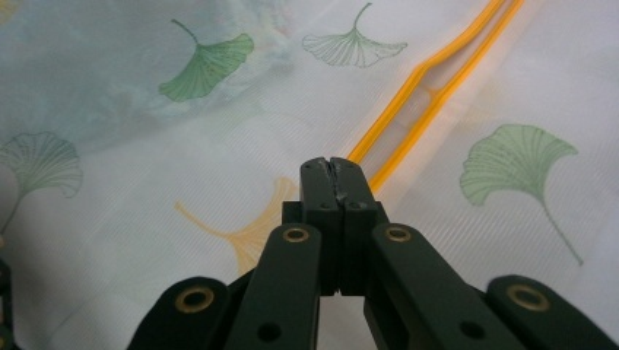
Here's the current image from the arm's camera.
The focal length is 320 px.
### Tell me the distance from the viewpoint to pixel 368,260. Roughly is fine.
8 cm

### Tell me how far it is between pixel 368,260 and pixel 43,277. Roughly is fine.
16 cm

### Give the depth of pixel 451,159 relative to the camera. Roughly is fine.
15 cm

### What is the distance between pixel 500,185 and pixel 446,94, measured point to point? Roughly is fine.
5 cm

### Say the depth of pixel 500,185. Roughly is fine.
14 cm

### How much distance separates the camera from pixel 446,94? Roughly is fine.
16 cm

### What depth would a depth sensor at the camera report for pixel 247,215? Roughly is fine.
15 cm

